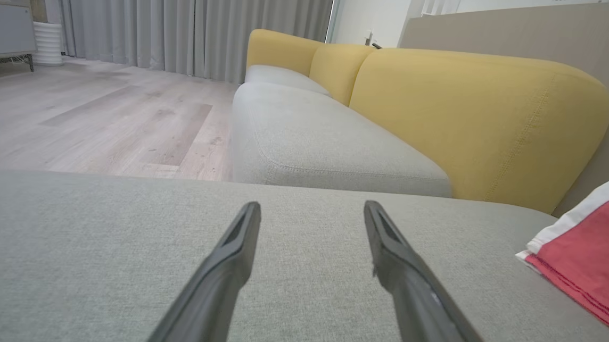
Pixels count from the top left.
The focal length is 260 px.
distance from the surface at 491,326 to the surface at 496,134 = 0.61 m
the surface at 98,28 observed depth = 2.89 m
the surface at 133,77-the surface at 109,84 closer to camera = the surface at 109,84
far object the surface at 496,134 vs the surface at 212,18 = the surface at 212,18
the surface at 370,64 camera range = 1.44 m
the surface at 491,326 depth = 0.20 m
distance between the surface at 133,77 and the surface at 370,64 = 2.33 m
